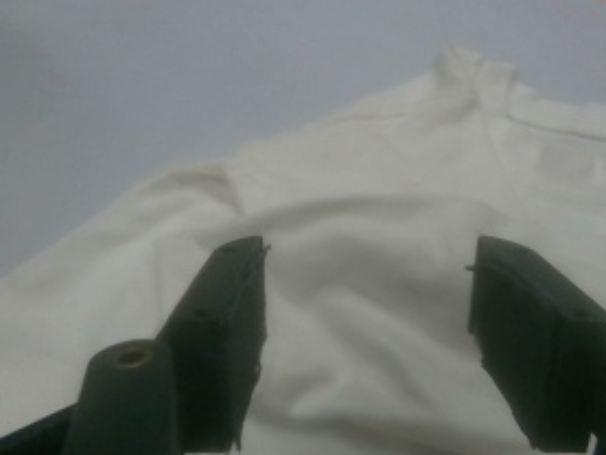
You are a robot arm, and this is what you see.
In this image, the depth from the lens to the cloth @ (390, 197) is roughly 7.5 inches.
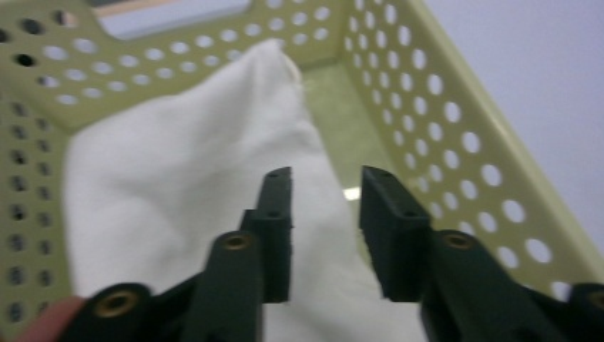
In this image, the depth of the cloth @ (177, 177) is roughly 7.4 inches.
